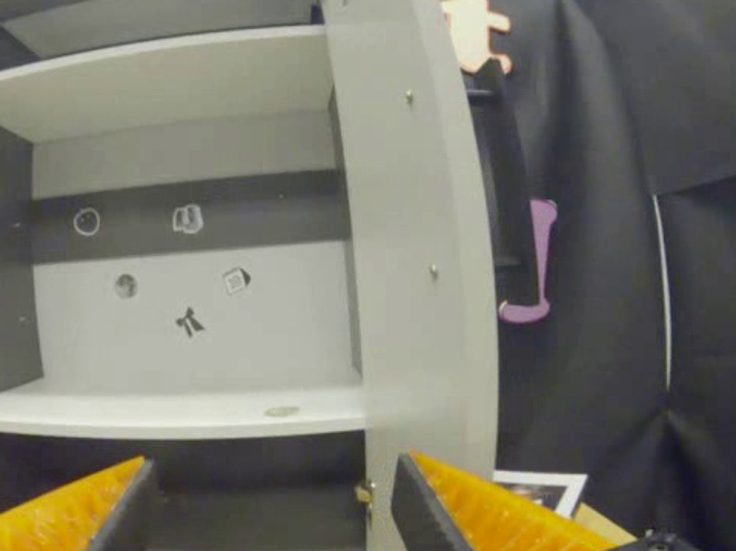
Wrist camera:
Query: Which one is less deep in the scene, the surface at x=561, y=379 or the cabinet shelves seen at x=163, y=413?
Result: cabinet shelves seen at x=163, y=413
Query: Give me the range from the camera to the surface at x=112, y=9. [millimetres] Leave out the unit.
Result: 535
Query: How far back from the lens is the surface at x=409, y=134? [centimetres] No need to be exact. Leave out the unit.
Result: 26
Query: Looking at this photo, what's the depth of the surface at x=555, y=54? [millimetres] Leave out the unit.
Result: 1026
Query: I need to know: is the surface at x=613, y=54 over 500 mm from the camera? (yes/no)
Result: yes
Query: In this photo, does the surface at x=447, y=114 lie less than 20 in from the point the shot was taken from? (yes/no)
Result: yes
